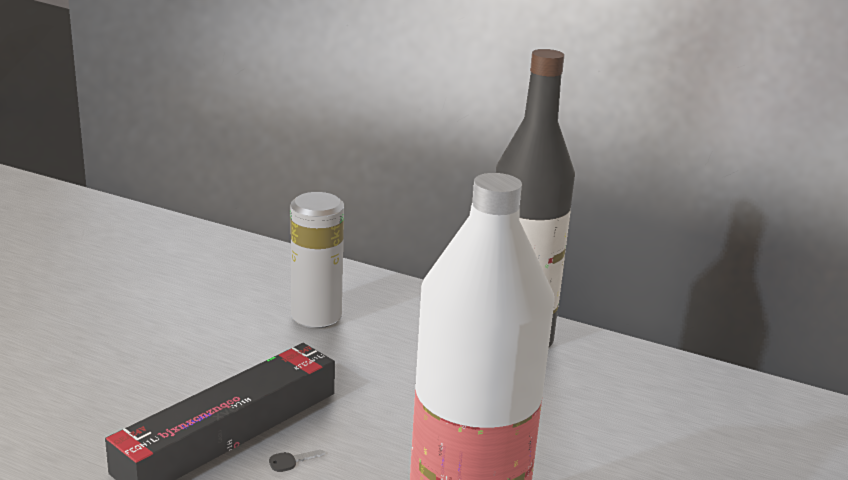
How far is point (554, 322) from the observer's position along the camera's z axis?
1.068m

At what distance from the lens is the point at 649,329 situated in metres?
1.383

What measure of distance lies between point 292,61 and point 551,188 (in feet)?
1.976

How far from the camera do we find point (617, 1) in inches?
48.60

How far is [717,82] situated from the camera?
122.0 cm

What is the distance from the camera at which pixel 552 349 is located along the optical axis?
1.072 metres

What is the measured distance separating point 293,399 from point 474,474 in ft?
0.909

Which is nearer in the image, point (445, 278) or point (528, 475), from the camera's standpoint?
point (445, 278)

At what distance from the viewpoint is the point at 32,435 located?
2.960ft

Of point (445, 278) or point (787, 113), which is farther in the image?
point (787, 113)

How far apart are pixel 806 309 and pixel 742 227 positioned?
0.128 meters

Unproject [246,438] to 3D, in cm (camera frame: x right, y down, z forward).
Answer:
(-15.3, 17.2, 90.8)

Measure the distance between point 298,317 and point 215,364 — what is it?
10.6cm

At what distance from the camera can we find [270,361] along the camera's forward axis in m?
0.956

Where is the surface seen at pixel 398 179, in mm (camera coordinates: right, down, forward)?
(-35, -84, 1462)

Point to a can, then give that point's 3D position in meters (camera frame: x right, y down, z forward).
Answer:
(316,259), at (-0.107, 0.019, 1.044)

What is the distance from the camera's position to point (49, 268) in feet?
3.832

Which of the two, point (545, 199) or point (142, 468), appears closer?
point (142, 468)

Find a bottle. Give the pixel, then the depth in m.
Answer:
[482,346], 0.661 m
